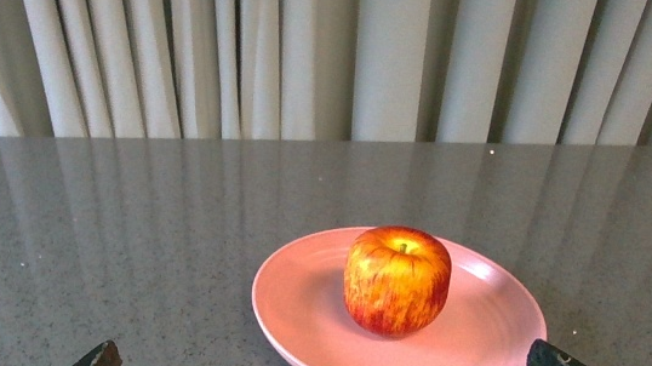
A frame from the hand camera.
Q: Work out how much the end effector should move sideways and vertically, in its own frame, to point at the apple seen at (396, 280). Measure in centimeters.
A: 6.6 cm to the right; 9.4 cm down.
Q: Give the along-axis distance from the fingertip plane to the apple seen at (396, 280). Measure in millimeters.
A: 164 mm.
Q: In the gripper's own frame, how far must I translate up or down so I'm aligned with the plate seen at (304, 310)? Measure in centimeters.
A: 14.5 cm down.
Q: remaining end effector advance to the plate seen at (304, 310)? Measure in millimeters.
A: 201 mm.
